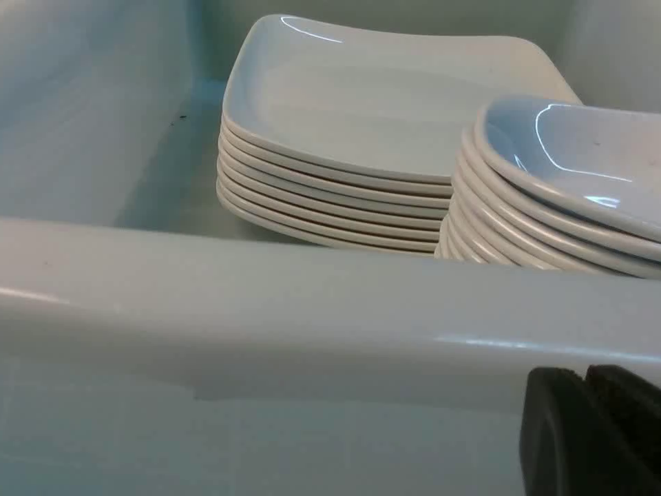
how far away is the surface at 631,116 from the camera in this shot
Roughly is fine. 27 centimetres.
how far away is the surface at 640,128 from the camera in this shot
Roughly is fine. 27 centimetres.
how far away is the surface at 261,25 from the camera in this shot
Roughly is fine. 48 centimetres.
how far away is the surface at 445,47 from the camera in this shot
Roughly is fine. 50 centimetres.
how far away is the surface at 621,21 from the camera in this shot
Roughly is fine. 49 centimetres.
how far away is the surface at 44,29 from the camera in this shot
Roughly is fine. 32 centimetres.
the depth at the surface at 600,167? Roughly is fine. 27 centimetres.
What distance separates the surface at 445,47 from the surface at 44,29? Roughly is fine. 30 centimetres.
